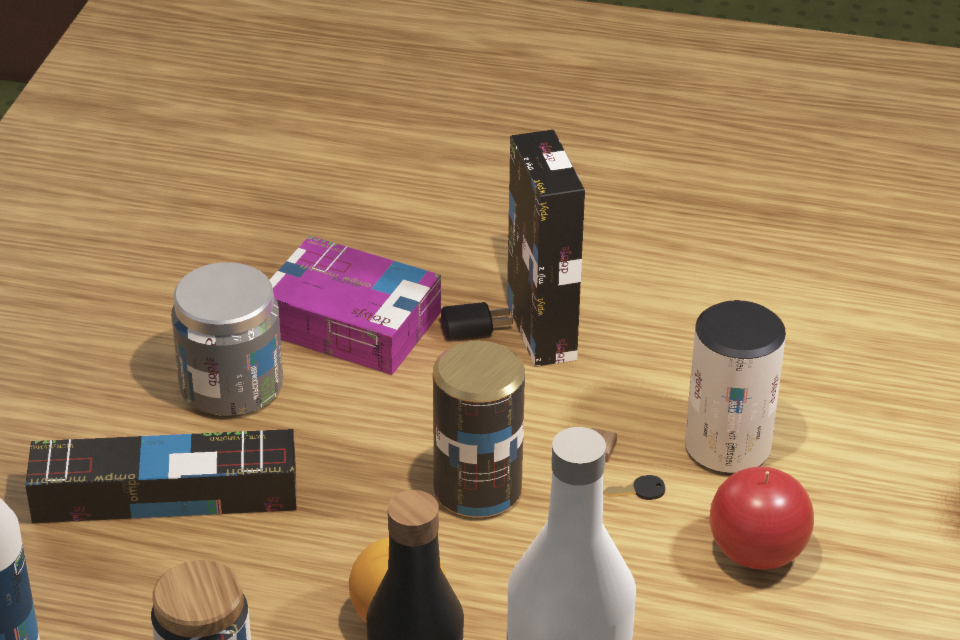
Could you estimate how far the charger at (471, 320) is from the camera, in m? 1.71
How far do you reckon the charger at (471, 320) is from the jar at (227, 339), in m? 0.22
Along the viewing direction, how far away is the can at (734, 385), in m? 1.54
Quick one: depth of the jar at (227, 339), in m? 1.59
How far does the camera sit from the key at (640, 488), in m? 1.58
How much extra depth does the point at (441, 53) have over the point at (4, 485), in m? 0.47
